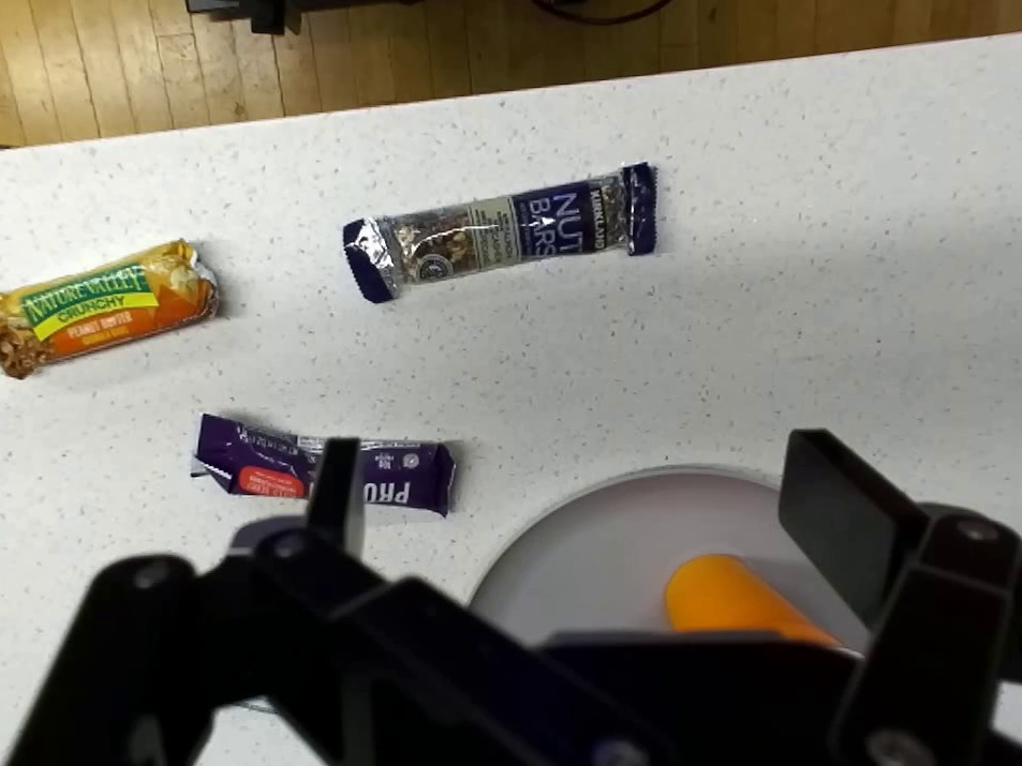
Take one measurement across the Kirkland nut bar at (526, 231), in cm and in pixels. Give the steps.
Actual span ≈ 16.0 cm
Endpoints: (350, 267), (655, 206)
Apparent span = √((655 − 350)² + (267 − 206)²) = 311 px
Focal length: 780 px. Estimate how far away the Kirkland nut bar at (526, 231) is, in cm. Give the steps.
Distance from the camera = focal length × actual span / apparent span = 780 × 16.0 / 311 = 40.1 cm
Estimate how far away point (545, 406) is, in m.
0.45
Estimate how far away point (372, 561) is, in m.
0.48
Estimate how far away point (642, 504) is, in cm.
46.7
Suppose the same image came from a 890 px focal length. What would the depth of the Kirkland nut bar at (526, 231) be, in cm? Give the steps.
Distance from the camera = focal length × actual span / apparent span = 890 × 16.0 / 311 = 45.8 cm
